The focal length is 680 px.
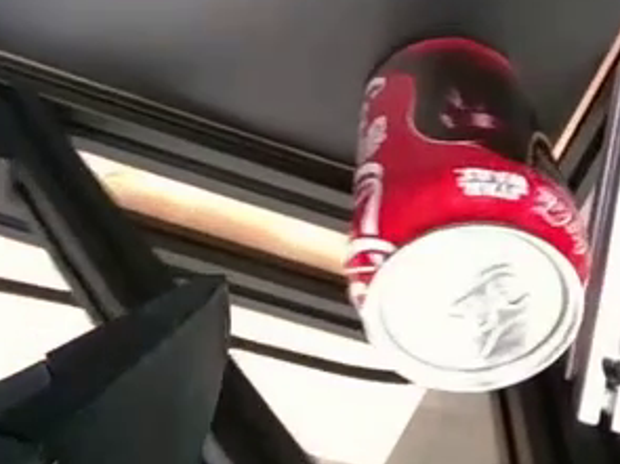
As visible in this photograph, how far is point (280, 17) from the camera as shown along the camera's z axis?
0.869ft

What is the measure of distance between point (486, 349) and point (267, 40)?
152 mm

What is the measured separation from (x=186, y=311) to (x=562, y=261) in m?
0.111

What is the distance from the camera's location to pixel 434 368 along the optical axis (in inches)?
7.66

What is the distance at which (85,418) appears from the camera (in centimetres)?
6.8

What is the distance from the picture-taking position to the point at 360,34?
0.266 meters

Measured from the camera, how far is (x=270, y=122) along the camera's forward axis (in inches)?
11.55

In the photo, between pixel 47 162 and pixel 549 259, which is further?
pixel 47 162

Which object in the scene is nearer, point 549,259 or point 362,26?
point 549,259

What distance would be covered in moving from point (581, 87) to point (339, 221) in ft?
0.388

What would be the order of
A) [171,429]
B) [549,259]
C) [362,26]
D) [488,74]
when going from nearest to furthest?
[171,429] < [549,259] < [488,74] < [362,26]

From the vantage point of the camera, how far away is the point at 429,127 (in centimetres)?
19.5

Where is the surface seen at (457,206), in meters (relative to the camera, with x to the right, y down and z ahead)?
(0.037, -0.006, 0.168)

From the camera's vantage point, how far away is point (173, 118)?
29.0cm

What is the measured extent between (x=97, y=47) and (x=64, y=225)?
89mm

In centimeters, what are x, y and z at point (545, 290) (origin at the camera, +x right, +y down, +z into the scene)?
(6.2, 1.5, 17.4)

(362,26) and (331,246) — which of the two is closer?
(362,26)

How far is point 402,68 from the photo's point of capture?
0.240m

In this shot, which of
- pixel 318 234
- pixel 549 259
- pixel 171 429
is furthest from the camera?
pixel 318 234

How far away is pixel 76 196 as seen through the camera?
232 millimetres

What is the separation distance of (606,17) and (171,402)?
9.30 inches

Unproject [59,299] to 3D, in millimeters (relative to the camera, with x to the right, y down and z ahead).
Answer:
(-120, 32, 345)

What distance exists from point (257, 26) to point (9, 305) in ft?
0.620
